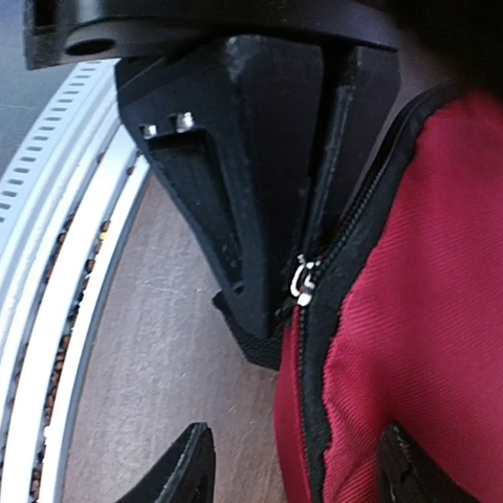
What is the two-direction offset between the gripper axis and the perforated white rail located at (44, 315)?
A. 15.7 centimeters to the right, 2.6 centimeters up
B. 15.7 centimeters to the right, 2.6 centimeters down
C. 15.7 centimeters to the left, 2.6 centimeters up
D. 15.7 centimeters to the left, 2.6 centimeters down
D.
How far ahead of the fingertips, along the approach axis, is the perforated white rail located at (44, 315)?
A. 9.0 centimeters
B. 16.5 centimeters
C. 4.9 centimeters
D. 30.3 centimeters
A.
